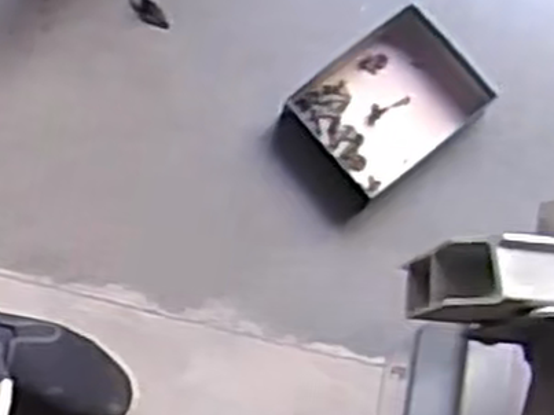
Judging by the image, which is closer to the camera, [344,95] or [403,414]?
[403,414]

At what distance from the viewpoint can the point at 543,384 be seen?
2.316ft

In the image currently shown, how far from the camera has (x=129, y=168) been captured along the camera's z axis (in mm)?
1358

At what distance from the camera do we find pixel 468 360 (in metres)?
1.045

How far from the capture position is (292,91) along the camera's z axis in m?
1.410

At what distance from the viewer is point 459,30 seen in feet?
4.867

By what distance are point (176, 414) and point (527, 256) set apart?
2.368ft

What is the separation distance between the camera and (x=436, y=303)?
0.646m

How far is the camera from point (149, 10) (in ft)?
4.576

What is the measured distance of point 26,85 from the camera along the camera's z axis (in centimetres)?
136.4

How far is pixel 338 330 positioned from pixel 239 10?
449 mm

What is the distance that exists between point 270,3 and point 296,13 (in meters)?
0.037

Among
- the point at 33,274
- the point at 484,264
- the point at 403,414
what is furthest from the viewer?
the point at 33,274

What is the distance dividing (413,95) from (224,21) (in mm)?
268

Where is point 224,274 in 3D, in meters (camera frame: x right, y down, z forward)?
(-0.066, 0.084, 1.318)

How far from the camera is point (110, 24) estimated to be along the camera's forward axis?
4.530 ft

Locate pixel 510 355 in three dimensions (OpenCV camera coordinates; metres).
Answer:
(0.229, 0.146, 1.038)

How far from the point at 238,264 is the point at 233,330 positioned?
88 mm

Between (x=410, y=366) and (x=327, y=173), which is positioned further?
(x=327, y=173)

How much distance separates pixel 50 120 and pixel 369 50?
0.431m

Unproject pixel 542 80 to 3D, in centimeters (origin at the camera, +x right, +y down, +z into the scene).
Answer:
(35.7, -17.1, 146.0)

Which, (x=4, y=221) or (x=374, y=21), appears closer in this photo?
(x=4, y=221)

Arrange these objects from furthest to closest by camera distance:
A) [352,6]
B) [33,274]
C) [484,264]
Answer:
[352,6]
[33,274]
[484,264]
